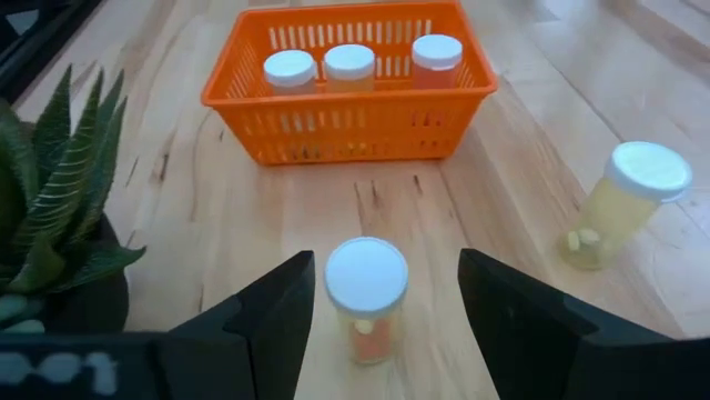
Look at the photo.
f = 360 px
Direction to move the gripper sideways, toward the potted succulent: left.
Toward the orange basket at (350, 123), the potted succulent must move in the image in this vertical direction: up.
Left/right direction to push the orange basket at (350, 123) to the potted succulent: left.
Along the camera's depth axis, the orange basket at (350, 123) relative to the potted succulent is farther.
